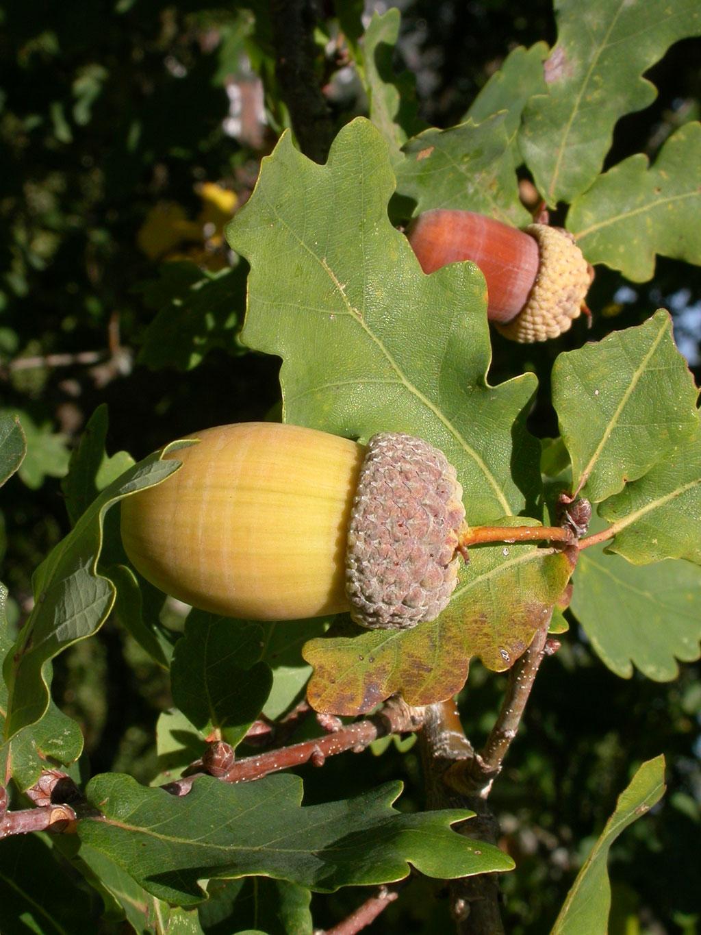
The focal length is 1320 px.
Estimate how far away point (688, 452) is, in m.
0.156
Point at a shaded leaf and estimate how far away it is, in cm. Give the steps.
Position in the image: (276, 845)
Edge pixels: (79, 827), (512, 864)
Size in the image = √((512 - 79)² + (864 - 827)²) = 435 px
Real size ≈ 4.6 cm
Depth = focal length × real size / size in the image = 1320 × 4.6 / 435 = 14.0 cm
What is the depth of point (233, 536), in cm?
13.8
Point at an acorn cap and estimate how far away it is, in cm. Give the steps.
Position in the image: (402, 533)
Edge pixels: (394, 628), (411, 435)
Size in the image = √((411 - 394)² + (628 - 435)²) = 194 px
Real size ≈ 2.1 cm
Depth = focal length × real size / size in the image = 1320 × 2.1 / 194 = 14.3 cm
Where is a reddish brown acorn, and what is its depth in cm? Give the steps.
Position in the image: (511, 268)
Edge pixels: (415, 220), (581, 307)
Size in the image = √((581 - 415)² + (307 - 220)²) = 187 px
Real size ≈ 2.5 cm
Depth = focal length × real size / size in the image = 1320 × 2.5 / 187 = 17.6 cm
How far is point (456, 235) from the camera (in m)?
0.171
